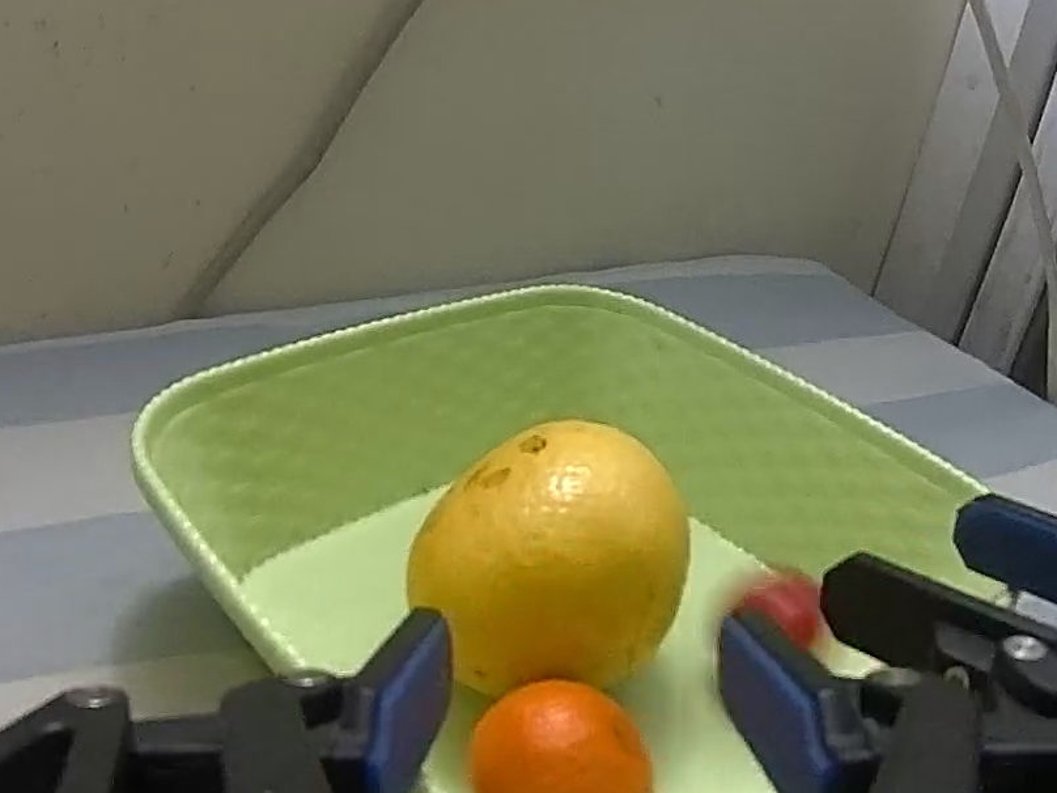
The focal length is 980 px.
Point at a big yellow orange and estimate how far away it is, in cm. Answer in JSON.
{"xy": [551, 560], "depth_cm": 18.5}
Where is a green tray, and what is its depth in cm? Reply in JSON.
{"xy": [297, 466], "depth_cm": 24.7}
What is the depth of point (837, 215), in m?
0.551
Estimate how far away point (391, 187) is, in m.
0.395
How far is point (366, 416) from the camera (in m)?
0.261
